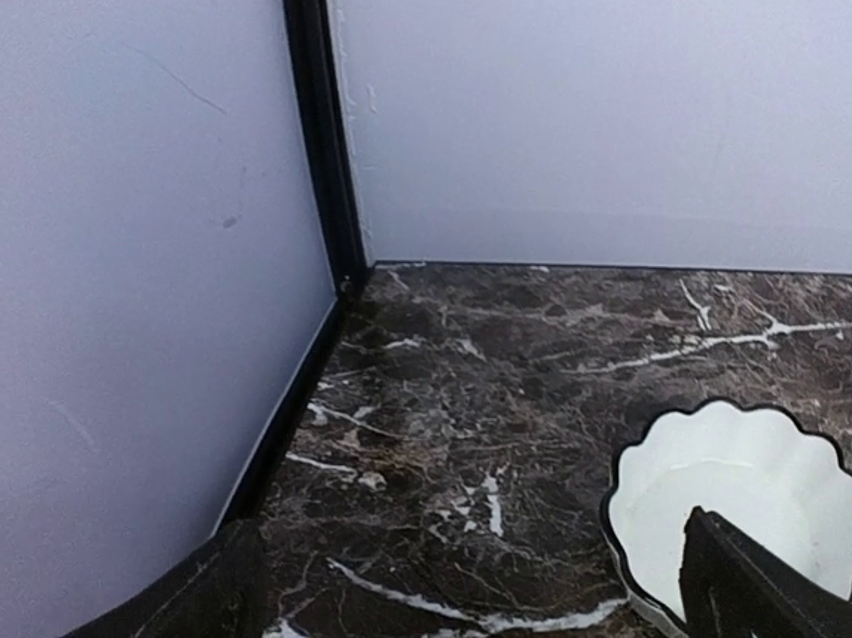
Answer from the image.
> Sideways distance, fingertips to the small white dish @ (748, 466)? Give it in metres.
right 0.156 metres
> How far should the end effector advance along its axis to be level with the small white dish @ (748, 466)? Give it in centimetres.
11.8 centimetres
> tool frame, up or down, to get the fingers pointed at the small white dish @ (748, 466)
down
